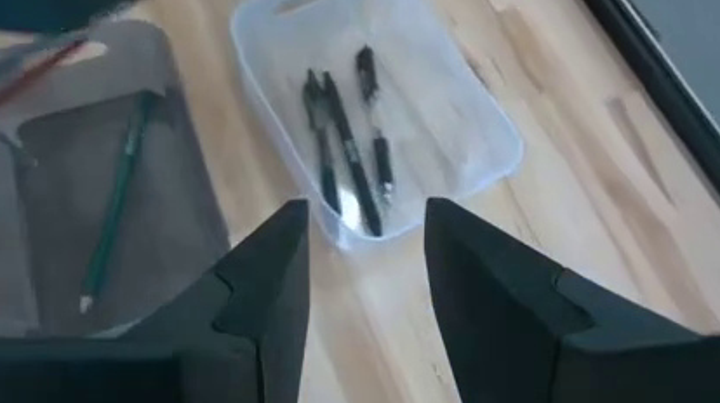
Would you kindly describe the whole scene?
Two dark gripper fingers reach over a light wooden surface. Beyond them is a translucent plastic container holding a few dark pens, and to the left is a grey container with a green pencil in it. Part of a reddish object is blurred near the upper left edge.
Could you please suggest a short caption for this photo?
Gripper above bins of writing tools
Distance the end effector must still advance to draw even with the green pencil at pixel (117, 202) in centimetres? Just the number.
26.1
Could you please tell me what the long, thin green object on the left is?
A green pencil
